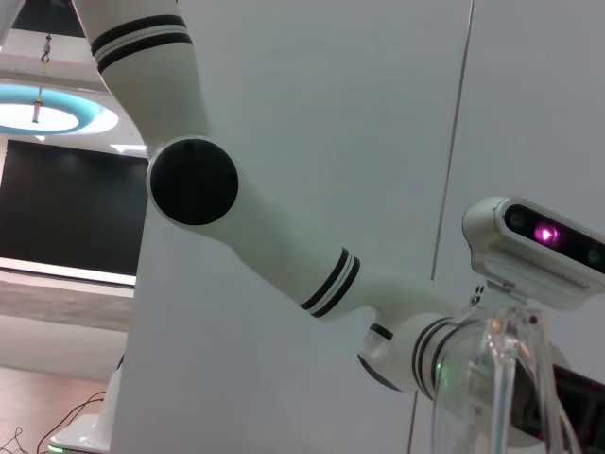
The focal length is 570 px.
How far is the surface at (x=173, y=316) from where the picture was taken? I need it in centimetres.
roughly 76 centimetres
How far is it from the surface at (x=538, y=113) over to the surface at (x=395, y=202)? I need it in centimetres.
roughly 21 centimetres
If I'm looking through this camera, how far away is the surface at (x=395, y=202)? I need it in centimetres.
roughly 73 centimetres
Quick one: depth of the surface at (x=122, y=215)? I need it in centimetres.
roughly 500 centimetres
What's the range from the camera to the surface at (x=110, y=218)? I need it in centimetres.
roughly 500 centimetres
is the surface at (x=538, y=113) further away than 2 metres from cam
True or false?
false
